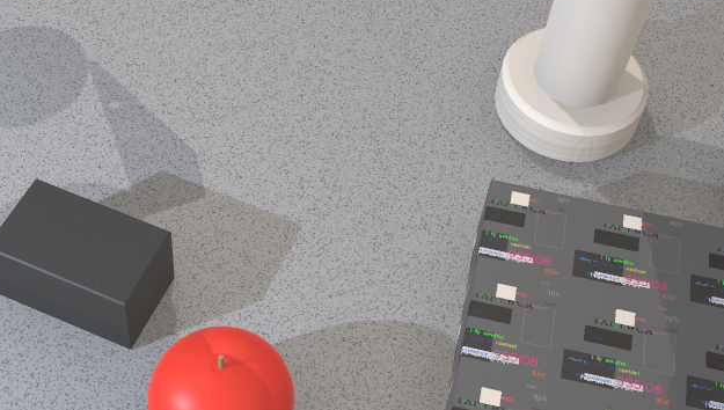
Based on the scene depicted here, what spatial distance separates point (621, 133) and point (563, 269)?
145 millimetres

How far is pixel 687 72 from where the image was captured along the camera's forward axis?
0.863 m

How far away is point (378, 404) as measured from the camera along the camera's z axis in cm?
68.8

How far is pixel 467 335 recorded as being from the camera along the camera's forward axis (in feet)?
2.145

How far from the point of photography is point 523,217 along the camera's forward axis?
0.704 meters

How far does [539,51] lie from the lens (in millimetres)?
788

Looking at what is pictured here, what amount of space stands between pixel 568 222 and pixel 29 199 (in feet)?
1.018

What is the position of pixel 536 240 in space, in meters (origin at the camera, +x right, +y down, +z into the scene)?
(0.100, 0.020, 0.695)

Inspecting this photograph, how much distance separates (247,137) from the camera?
31.26 inches

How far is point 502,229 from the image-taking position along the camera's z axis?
0.697 meters

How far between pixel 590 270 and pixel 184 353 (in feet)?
0.761

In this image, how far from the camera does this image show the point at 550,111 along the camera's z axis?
0.783 meters

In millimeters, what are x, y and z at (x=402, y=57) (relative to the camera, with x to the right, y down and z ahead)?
(28, -103, 848)

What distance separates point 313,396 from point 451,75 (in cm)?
26.7

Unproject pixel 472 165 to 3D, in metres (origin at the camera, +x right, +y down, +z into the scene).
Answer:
(0.072, -0.026, 0.796)

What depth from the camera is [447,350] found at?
0.713 m
